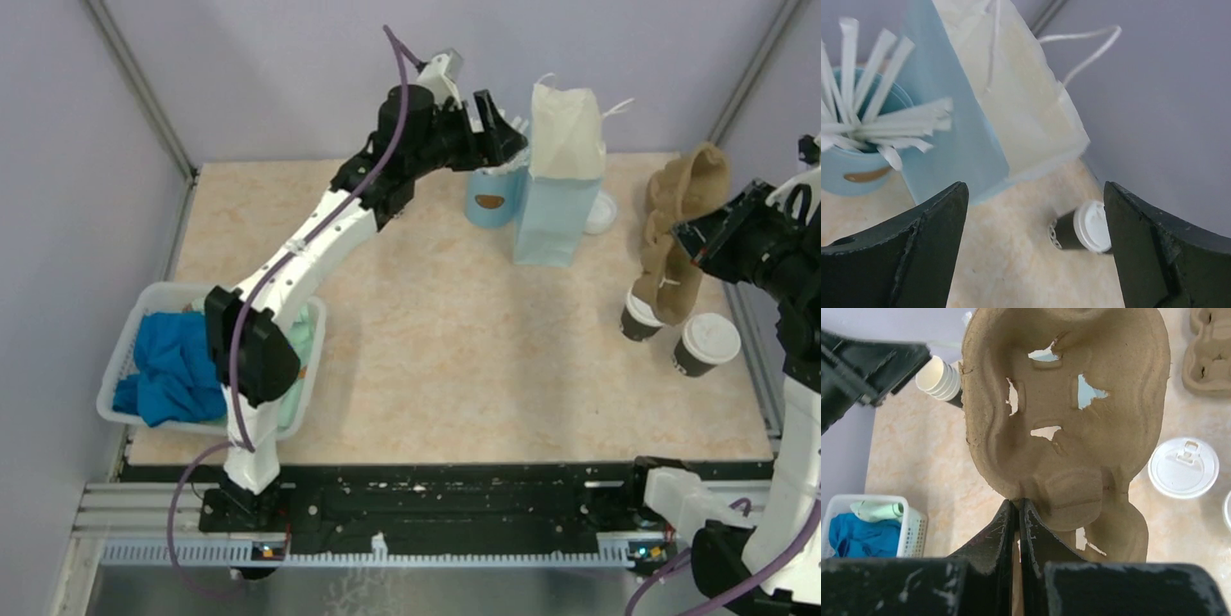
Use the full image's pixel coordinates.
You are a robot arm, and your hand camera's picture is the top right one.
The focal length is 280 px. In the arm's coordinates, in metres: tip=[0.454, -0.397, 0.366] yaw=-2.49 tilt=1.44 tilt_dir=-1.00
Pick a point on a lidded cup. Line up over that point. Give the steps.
Lidded cup: pixel (1082, 226)
Where the gripper would land: (902, 269)
Gap right in the picture ≈ 0.250 m
Gap up in the picture ≈ 0.079 m
Picture right, in the arm's axes = (cos(yaw), sin(yaw)) = (cos(-2.49), sin(-2.49)) = (-0.795, -0.606)
Picture up, in the arm's axes = (-sin(yaw), cos(yaw)) = (0.606, -0.795)
Move = gap right × picture right + gap up × picture up = 0.250 × (-0.795, -0.606) + 0.079 × (0.606, -0.795) = (-0.151, -0.214) m
Target = tip + move = (0.454, -0.397) + (-0.151, -0.214) = (0.303, -0.611) m
Length of the move = √((-0.151)² + (-0.214)²) = 0.262 m
Lined up before the move (within 0.02 m)? 0.262 ≥ 0.02, so no
